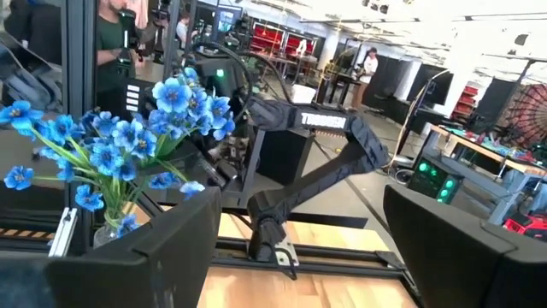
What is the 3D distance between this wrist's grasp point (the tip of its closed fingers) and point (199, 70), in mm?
351

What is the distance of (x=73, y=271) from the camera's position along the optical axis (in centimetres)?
4.0

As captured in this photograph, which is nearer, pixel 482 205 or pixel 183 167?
pixel 183 167

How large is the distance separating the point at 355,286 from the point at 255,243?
0.261m

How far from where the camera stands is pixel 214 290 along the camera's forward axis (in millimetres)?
530

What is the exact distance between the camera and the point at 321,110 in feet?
1.677

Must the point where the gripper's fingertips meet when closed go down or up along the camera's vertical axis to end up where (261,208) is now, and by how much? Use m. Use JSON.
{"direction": "down", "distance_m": 0.095}

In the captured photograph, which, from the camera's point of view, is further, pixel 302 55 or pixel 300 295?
pixel 302 55

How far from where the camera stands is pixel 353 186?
10.746 feet

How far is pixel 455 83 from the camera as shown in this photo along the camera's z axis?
3665 millimetres

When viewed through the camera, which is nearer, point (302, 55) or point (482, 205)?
point (482, 205)

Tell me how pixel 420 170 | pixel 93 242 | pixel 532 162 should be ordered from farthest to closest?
pixel 420 170
pixel 532 162
pixel 93 242

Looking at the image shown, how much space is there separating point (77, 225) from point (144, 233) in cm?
55.4

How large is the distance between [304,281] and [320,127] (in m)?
0.350

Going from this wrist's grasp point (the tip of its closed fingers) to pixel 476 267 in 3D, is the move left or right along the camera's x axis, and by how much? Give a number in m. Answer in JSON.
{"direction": "right", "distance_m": 0.036}

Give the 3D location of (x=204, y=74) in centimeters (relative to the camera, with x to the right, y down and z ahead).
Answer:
(-10.1, -11.7, 41.1)

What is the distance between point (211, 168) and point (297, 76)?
4.542 metres

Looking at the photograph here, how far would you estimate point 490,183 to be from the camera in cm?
286.4

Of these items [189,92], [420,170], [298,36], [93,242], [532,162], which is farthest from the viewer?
[298,36]

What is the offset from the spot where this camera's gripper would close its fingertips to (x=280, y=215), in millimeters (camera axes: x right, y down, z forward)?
(6, 112, 465)

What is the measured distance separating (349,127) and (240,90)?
0.740 ft

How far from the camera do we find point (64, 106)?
0.408 m

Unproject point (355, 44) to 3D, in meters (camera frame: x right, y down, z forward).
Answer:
(1.389, -1.805, 4.584)

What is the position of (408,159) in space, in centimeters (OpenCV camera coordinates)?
(199.8, 10.6, 405.4)

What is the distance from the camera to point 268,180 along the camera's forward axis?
2798mm

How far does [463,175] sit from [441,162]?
0.309 m

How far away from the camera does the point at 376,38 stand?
457.2cm
